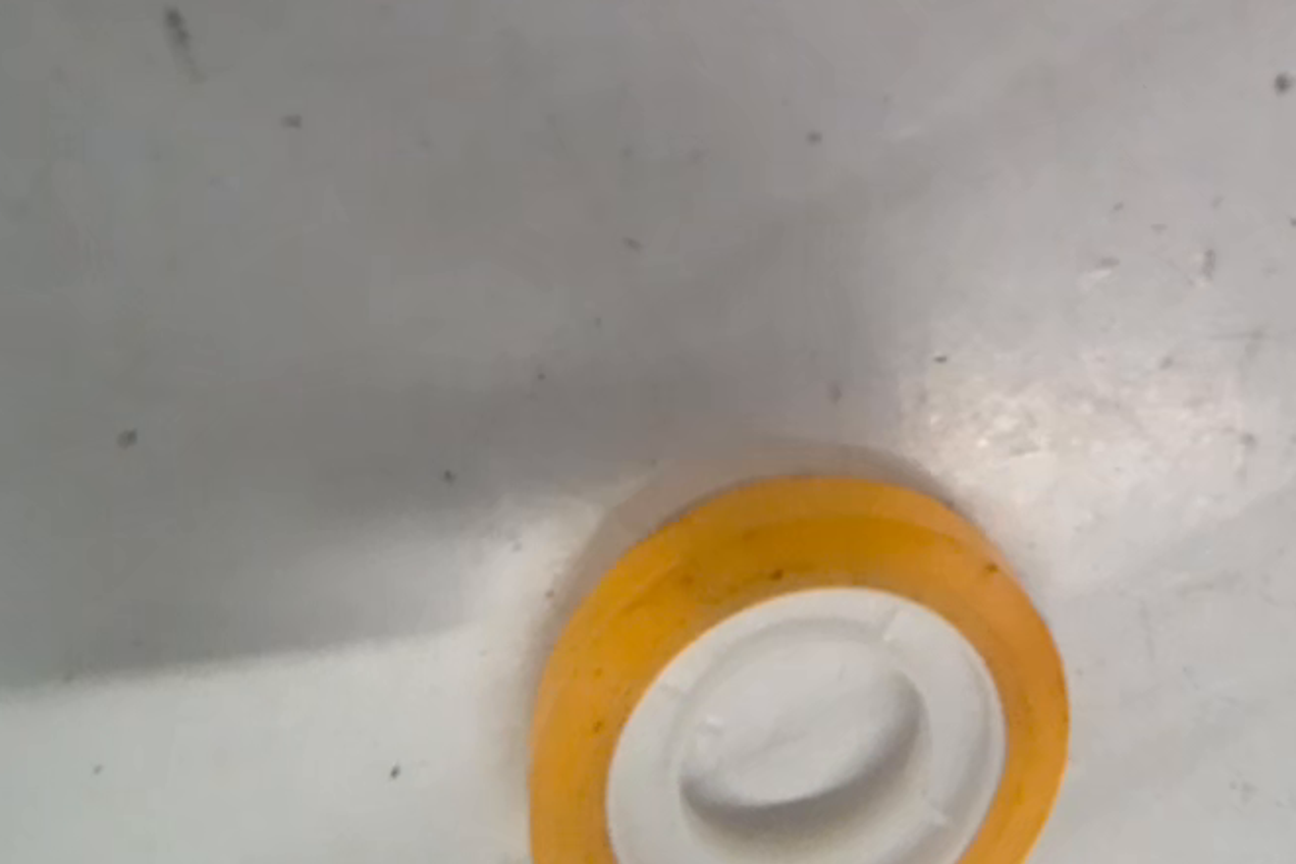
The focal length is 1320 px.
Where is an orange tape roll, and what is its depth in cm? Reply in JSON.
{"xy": [802, 717], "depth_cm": 13.7}
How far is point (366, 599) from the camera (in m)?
0.12
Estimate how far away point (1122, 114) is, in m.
0.12
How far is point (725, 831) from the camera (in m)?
0.14
